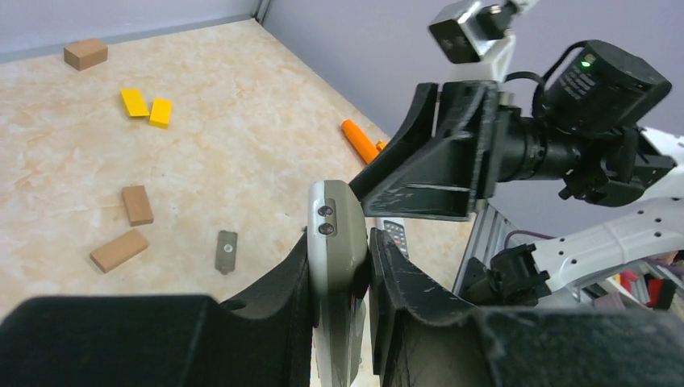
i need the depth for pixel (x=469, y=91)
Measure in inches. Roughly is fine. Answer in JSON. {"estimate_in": 10}
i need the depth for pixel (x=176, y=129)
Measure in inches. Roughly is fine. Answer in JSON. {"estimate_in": 21}
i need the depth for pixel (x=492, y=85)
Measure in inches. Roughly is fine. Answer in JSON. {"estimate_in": 9}
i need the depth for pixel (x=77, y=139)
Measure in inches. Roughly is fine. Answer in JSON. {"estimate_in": 17}
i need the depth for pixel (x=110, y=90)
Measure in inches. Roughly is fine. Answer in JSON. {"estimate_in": 20}
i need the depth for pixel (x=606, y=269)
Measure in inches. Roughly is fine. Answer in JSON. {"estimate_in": 21}
